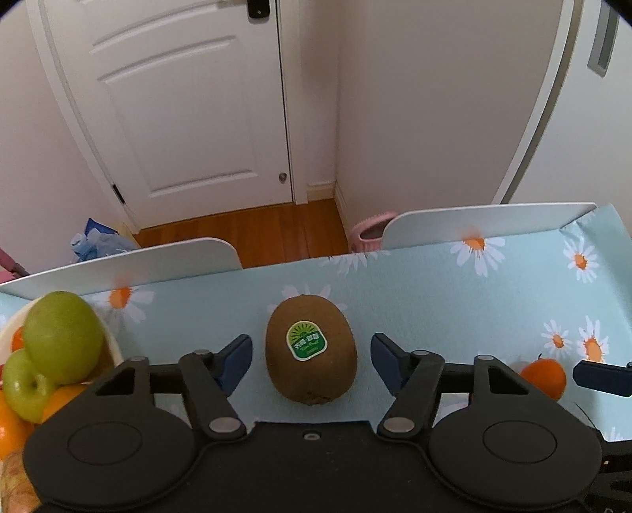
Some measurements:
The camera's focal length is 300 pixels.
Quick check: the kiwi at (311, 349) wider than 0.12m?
no
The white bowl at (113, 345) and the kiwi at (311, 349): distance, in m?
Best guess: 0.119m.
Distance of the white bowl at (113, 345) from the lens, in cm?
Depth: 14.4cm.
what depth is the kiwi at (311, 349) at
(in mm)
143mm.
